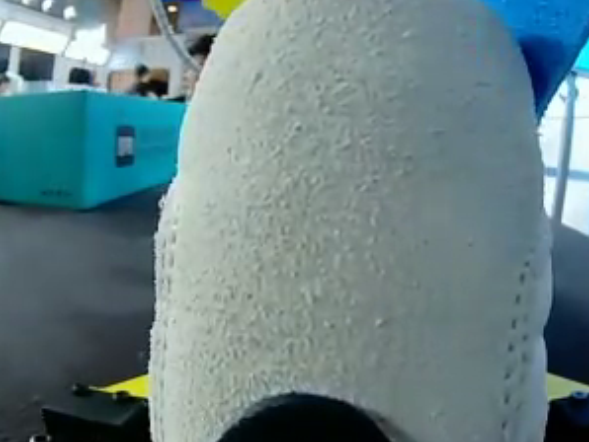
The difference in camera distance, the point at <93, 48> minus the point at <299, 251>, is 577.9 cm.
The camera is separated from the point at <489, 220> by 5.3 cm.
From the viewpoint of this photo, the point at <52, 281> is 25.4 cm away.
The range from the camera to the point at <66, 265> is 28.5 cm.
The point at <52, 0> lies at roughly 549.9 cm from the camera.
Between the point at <52, 281> and the point at <66, 265>, the distance is 3.2 cm.
The segment joining the point at <489, 220> and the point at <299, 251> has a length of 2.7 cm.
